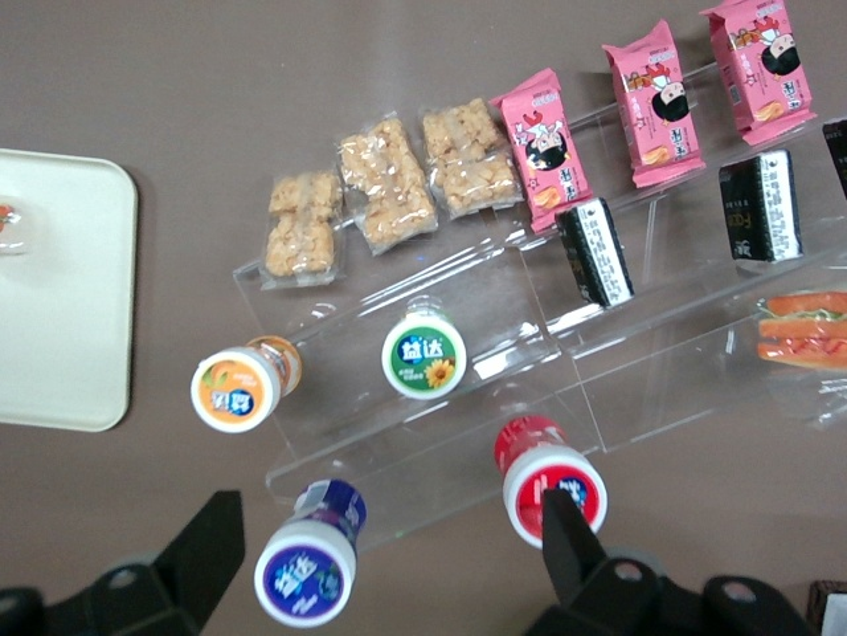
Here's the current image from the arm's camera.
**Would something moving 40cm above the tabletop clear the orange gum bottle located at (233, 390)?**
yep

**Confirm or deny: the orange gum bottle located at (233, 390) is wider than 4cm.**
yep

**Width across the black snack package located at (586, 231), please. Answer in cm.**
4cm

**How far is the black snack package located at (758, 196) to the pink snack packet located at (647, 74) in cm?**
14cm

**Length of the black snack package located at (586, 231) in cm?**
7cm

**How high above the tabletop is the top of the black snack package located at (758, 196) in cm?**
14cm

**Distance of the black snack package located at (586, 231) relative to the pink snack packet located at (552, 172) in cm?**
9cm

